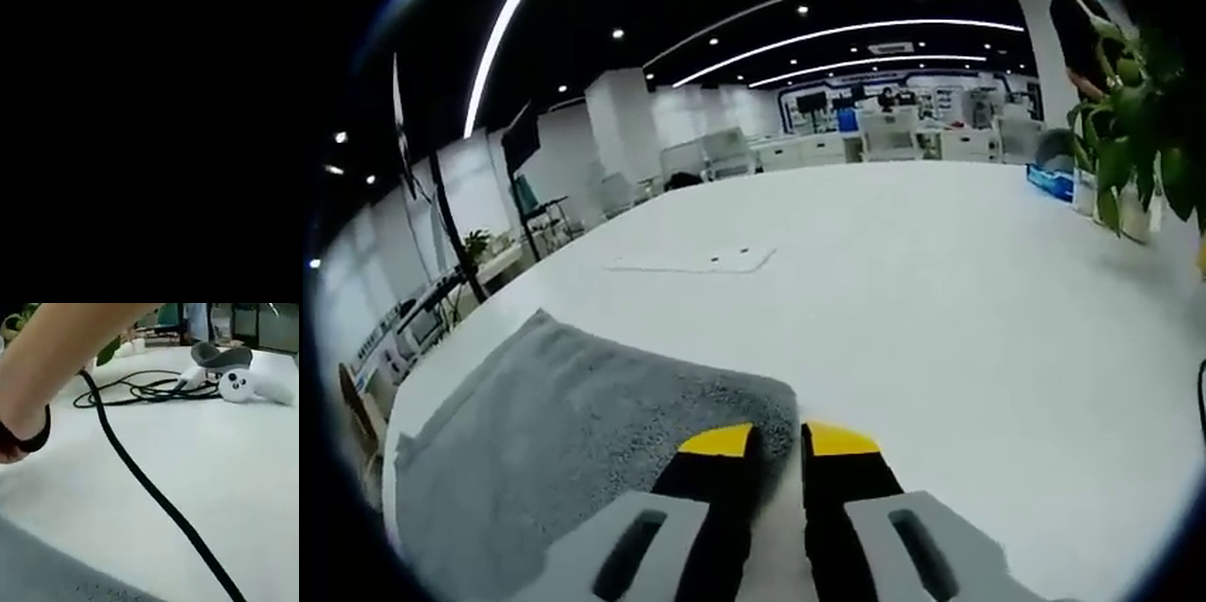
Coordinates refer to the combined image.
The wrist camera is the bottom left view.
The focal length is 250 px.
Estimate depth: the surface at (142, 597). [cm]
12.1cm.
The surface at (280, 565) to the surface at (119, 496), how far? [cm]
14.0cm.
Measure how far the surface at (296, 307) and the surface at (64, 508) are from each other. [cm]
659.7cm.
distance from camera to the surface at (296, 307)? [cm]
442.2cm.
